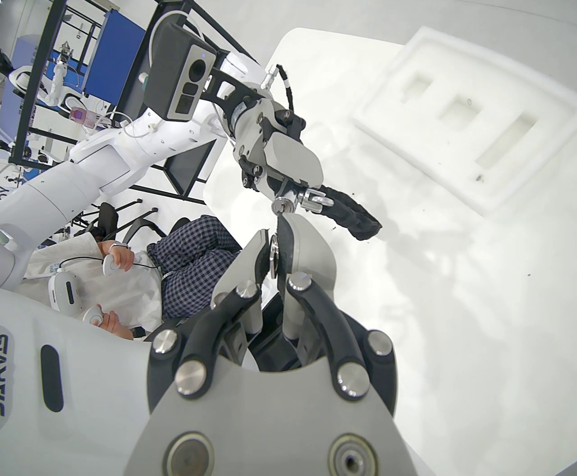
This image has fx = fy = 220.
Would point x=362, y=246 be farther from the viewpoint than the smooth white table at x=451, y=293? Yes
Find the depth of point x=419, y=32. Approximately 13.8 inches
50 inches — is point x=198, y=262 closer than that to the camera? Yes
